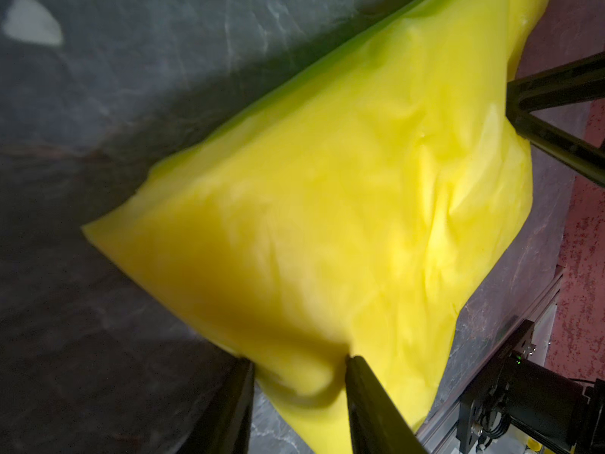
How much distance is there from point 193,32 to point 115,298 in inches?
2.77

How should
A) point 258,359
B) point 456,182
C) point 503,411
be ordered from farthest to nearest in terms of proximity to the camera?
point 503,411 → point 456,182 → point 258,359

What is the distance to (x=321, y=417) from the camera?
104 millimetres

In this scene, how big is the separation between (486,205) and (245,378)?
0.489 feet

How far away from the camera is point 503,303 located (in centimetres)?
29.1

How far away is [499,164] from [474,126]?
4.1 centimetres

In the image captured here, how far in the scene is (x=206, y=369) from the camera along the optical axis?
88 millimetres

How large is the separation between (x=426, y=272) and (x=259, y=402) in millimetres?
95

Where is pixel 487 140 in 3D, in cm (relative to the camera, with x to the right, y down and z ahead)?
(9.2, -4.0, 12.7)

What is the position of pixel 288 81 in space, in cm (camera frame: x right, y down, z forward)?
(-0.5, -4.5, 8.3)

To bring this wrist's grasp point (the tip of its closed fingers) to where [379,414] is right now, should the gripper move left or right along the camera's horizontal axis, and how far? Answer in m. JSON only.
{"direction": "right", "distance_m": 0.021}

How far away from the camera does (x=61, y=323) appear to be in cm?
6.2

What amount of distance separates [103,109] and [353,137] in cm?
6.9

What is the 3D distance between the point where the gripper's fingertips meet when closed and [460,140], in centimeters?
11.2

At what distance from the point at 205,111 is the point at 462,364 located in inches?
11.51

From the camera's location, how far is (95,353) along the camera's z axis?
6.8 centimetres

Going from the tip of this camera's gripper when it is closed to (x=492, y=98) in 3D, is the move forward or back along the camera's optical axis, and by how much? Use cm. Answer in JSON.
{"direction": "forward", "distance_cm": 2.6}

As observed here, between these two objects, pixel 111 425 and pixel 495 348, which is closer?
pixel 111 425

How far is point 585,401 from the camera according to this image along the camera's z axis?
0.243m

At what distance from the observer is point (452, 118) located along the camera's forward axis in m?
0.105

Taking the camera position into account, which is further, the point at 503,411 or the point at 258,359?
the point at 503,411

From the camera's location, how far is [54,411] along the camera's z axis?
0.065 metres

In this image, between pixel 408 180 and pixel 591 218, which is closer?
pixel 408 180

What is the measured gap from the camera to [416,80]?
9.1cm

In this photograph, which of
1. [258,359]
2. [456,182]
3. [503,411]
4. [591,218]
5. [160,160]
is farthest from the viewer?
[591,218]

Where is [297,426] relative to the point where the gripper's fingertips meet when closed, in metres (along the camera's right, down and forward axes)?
(-0.001, 0.027, 0.010)

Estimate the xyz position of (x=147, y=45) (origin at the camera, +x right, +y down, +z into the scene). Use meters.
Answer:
(-0.039, -0.043, 0.063)
